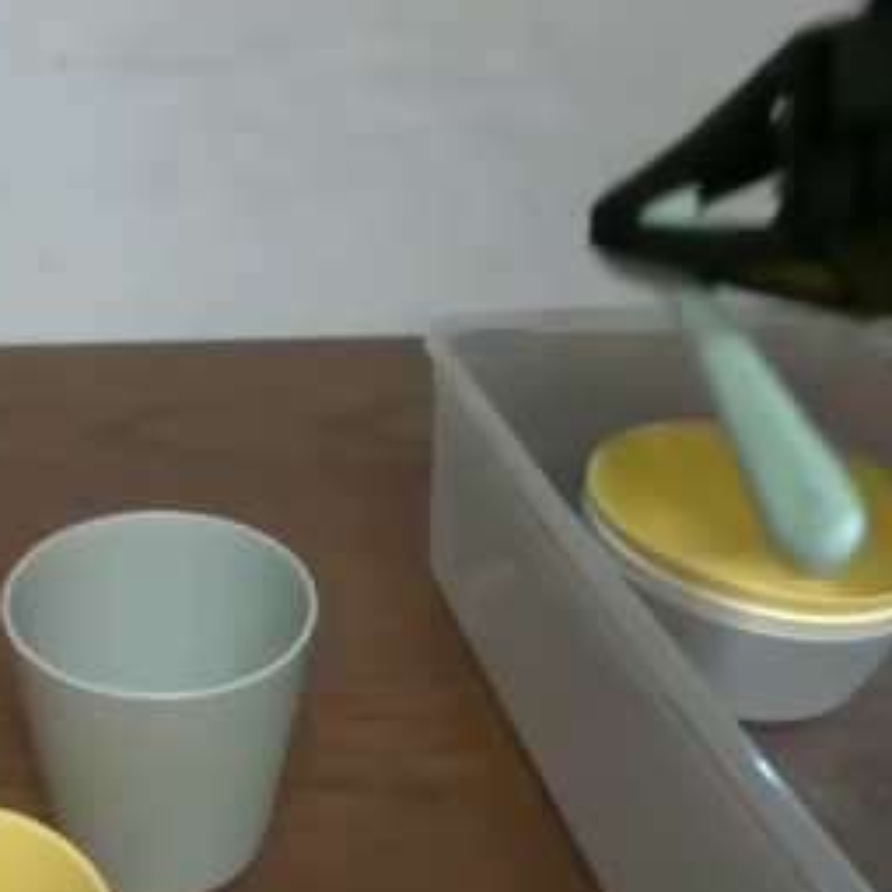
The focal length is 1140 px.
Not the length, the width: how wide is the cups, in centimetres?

6.9 centimeters

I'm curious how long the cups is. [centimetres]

10.3 centimeters

